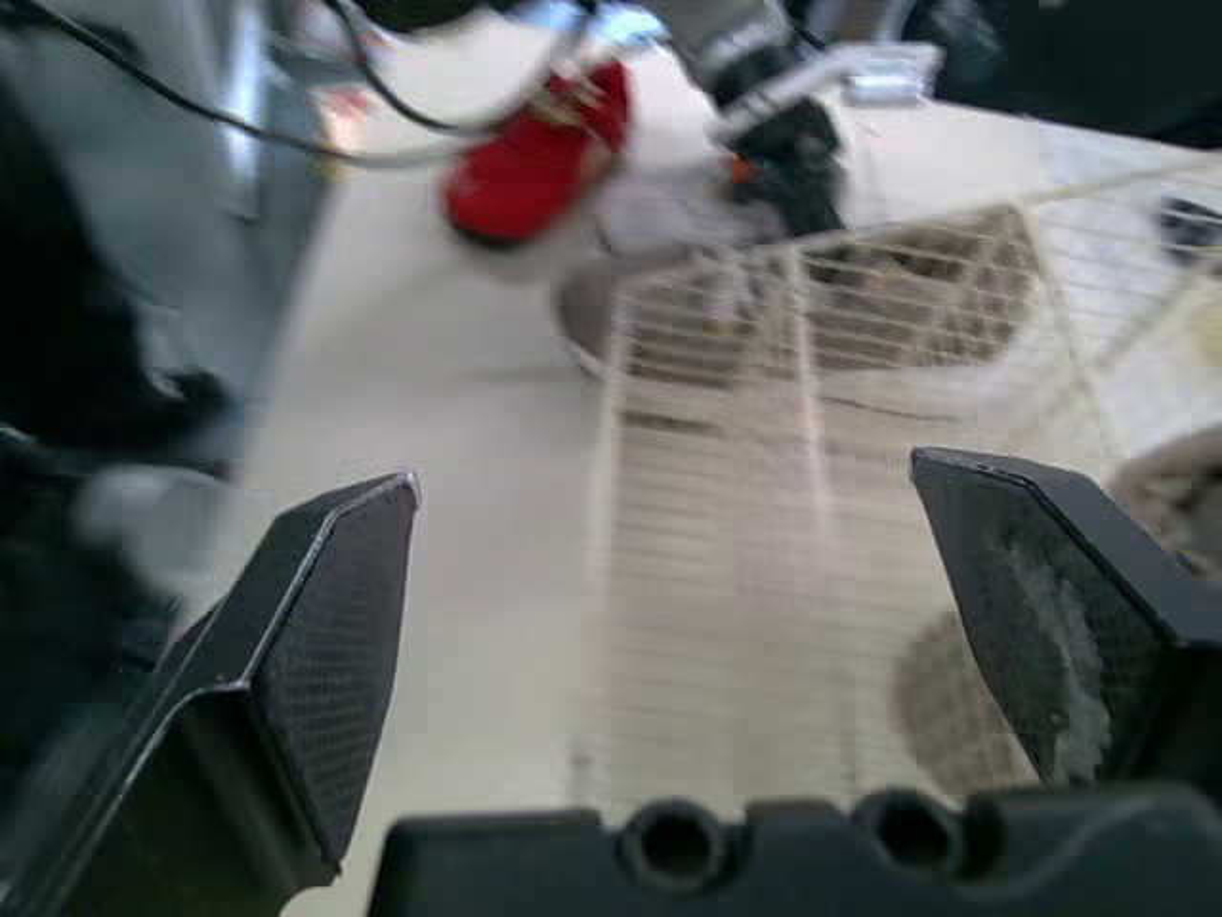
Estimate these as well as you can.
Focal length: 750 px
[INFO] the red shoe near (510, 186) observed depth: 45.1 centimetres
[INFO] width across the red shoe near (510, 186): 6.6 centimetres
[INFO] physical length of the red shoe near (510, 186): 13.9 centimetres
